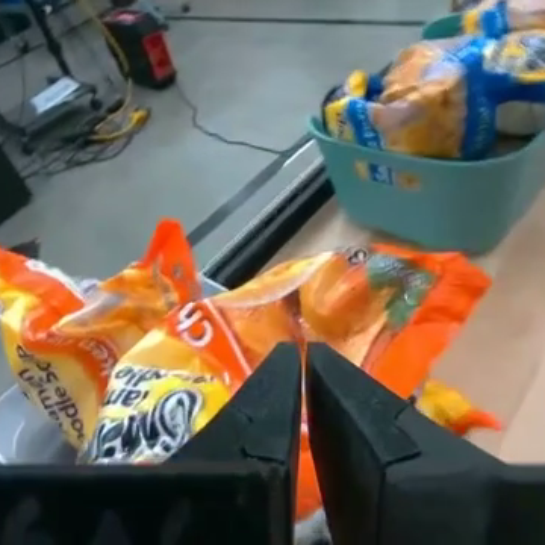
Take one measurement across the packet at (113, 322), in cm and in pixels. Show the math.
True span: about 7.7 cm
Endpoints: (5, 352), (173, 307)
Span in the image = sqrt((173 - 5)^2 + (352 - 307)^2) = 174 px
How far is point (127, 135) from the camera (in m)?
2.64
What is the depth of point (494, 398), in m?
0.24
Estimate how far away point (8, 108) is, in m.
3.02
